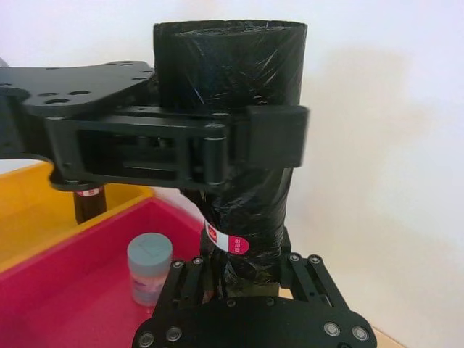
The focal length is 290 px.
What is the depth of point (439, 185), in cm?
21.4
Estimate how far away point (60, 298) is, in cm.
33.7
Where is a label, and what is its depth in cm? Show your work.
Position in the image: (233, 243)
Edge pixels: (205, 230), (247, 252)
Size in pixels = sqrt((247 - 205)^2 + (252 - 230)^2) = 47 px
Real size: about 2.3 cm
Distance = focal length * real size / size in pixels = 290 * 2.3 / 47 = 14.2 cm
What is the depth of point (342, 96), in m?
0.232
